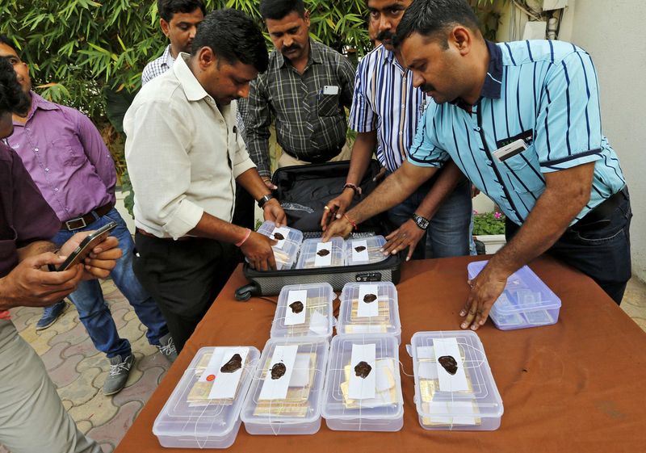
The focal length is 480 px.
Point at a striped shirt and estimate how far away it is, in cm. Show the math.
Location: (531, 116)
Edge pixels: (412, 152), (599, 110)
Size in pixels = √((599 − 412)² + (152 − 110)²) = 192 px
True size ≈ 50.2 cm
Distance = focal length × true size ÷ size in pixels = 480 × 50.2 ÷ 192 = 125.5 cm
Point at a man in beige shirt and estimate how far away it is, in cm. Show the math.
Location: (196, 172)
Edge pixels: (179, 349), (213, 12)
Size in pixels = √((213 − 179)² + (349 − 12)²) = 339 px
True size ≈ 105.2 cm
Distance = focal length × true size ÷ size in pixels = 480 × 105.2 ÷ 339 = 149.0 cm
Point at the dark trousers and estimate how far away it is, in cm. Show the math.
Location: (597, 249)
Edge pixels: (505, 224), (630, 258)
Size in pixels = √((630 − 505)² + (258 − 224)²) = 130 px
True size ≈ 37.5 cm
Distance = focal length × true size ÷ size in pixels = 480 × 37.5 ÷ 130 = 138.5 cm
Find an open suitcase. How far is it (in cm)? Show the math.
Location: (307, 220)
Edge pixels: (304, 283), (341, 161)
Size in pixels = √((341 − 304)² + (283 − 161)²) = 127 px
True size ≈ 50.7 cm
Distance = focal length × true size ÷ size in pixels = 480 × 50.7 ÷ 127 = 191.6 cm
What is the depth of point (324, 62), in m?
2.379
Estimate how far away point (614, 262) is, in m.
1.401
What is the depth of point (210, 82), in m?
1.484
